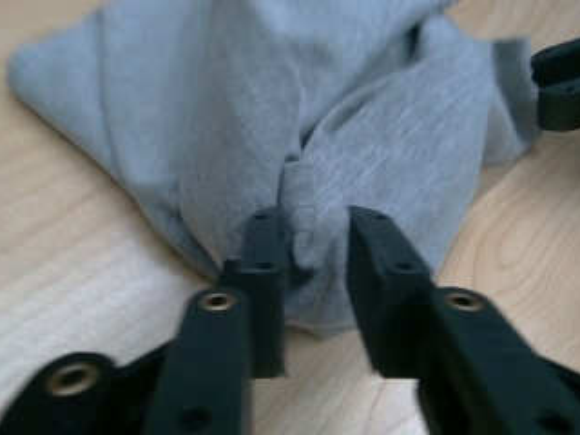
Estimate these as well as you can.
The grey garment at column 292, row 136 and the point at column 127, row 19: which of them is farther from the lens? The point at column 127, row 19
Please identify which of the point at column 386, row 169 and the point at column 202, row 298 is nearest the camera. The point at column 202, row 298
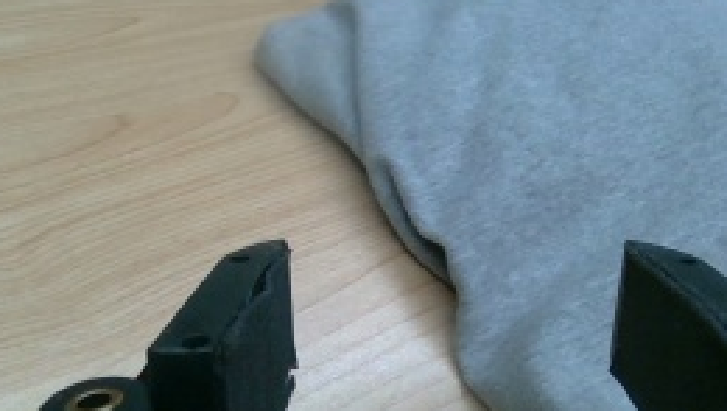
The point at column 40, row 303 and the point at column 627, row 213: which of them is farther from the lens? The point at column 627, row 213
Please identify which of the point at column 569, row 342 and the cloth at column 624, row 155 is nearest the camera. The point at column 569, row 342
